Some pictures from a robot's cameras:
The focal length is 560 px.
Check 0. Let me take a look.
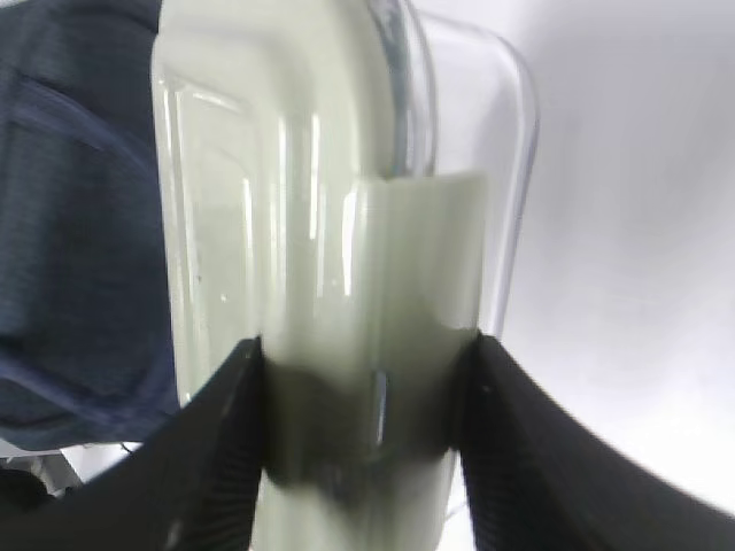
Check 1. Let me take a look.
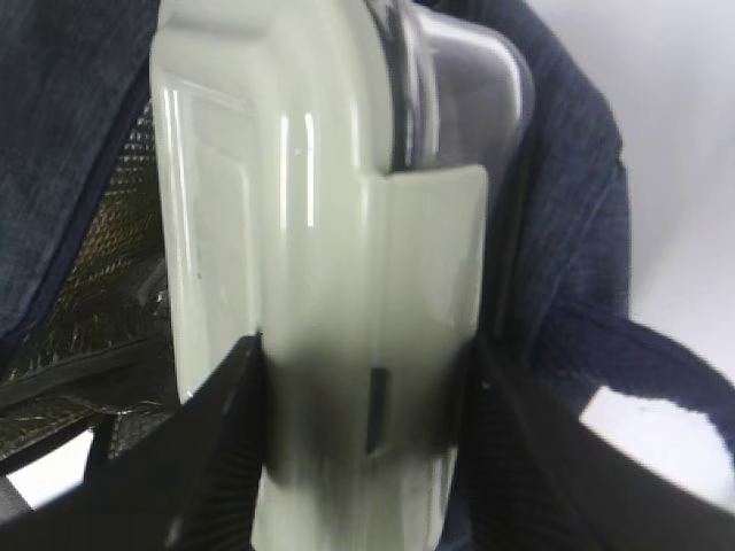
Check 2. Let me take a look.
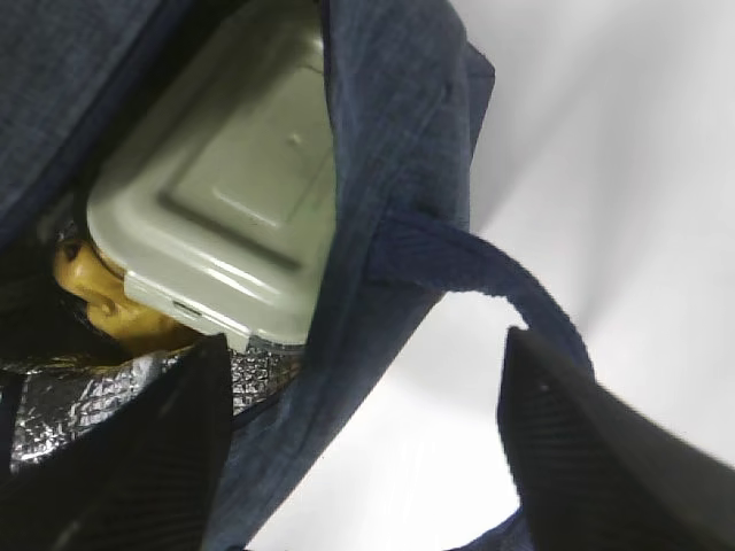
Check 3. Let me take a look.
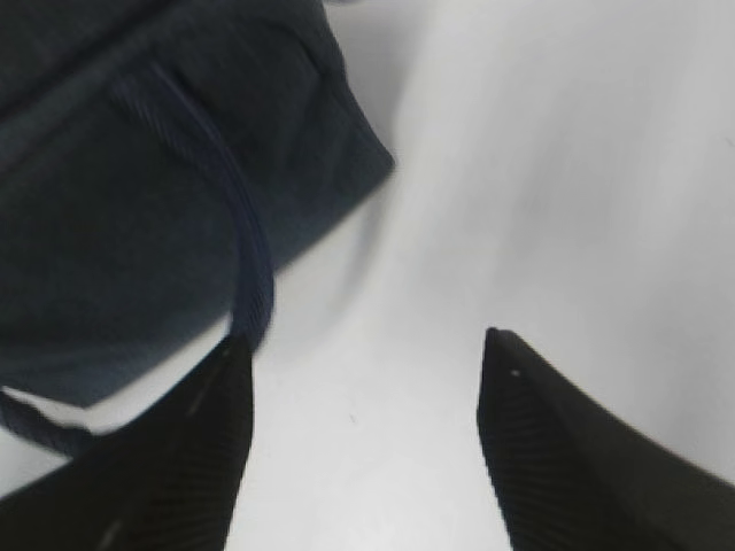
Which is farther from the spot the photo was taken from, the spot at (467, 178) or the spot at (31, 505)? spot at (467, 178)
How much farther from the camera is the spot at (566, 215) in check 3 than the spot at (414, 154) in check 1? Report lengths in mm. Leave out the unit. 232
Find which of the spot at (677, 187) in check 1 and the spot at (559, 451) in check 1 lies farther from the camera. spot at (677, 187) in check 1
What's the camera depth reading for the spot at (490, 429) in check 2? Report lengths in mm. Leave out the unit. 279
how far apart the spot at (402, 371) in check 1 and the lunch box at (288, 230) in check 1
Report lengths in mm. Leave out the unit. 32
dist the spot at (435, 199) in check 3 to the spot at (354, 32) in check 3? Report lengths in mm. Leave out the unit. 127
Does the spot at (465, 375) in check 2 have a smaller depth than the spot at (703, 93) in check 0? Nope
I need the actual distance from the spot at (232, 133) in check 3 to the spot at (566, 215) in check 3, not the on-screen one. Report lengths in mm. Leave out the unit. 191
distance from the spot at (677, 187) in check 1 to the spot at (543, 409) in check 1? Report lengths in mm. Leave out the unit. 188
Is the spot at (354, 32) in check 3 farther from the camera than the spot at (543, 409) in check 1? Yep
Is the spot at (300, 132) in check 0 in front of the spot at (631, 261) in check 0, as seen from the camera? Yep
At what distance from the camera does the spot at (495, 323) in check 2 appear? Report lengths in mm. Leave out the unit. 275
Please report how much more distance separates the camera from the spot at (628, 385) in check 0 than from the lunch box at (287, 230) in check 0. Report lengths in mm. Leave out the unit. 133
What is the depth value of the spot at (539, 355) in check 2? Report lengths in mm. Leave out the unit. 104
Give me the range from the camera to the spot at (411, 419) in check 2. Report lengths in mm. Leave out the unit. 284
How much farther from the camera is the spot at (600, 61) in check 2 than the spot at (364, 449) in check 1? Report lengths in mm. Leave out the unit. 169
